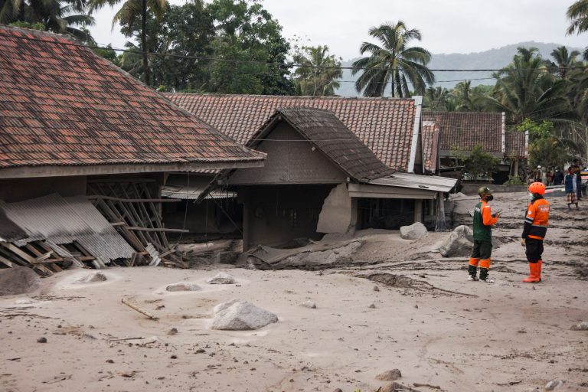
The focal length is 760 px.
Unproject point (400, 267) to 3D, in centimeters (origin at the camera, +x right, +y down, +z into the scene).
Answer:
(203, 137, 1459)

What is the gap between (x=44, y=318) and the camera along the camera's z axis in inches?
321

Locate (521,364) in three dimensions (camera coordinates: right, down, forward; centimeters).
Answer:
(223, 165, 747)

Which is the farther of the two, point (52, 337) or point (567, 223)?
point (567, 223)

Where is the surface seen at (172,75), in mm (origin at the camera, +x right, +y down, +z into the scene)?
(-7183, -7138, 45000)

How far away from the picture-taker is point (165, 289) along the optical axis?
10.4m

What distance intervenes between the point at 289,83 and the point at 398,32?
7226 mm

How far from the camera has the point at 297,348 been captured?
25.1 ft

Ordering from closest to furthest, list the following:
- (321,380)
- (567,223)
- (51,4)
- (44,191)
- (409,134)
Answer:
1. (321,380)
2. (44,191)
3. (567,223)
4. (409,134)
5. (51,4)

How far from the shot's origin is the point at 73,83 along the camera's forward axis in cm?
1585

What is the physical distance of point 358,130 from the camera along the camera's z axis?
25.5 m

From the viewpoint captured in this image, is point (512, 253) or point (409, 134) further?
point (409, 134)

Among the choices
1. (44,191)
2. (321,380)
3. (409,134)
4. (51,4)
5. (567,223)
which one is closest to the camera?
(321,380)

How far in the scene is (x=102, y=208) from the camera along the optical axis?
14406 mm

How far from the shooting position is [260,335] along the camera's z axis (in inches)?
318

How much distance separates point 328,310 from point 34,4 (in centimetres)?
4117

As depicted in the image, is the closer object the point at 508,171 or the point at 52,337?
the point at 52,337

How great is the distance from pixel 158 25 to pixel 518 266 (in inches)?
1341

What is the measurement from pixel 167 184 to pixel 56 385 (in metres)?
18.0

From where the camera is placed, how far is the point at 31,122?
13.6m

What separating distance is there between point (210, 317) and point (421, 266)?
6.59 m

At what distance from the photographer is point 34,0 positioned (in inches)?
1781

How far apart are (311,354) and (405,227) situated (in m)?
10.4
